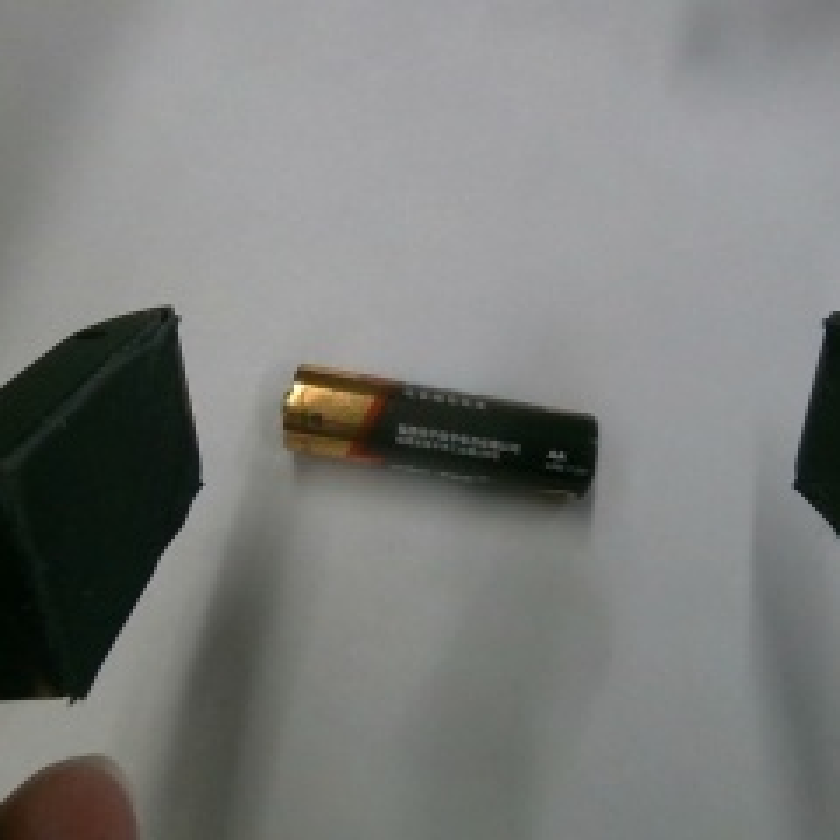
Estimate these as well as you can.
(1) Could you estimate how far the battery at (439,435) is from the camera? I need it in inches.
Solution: roughly 4.5 in
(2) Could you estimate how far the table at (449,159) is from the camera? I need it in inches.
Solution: roughly 5.9 in
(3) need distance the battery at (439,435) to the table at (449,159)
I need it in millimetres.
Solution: roughly 64 mm
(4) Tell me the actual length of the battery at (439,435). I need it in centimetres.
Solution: roughly 4.9 cm
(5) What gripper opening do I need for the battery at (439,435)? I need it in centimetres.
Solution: roughly 1.3 cm
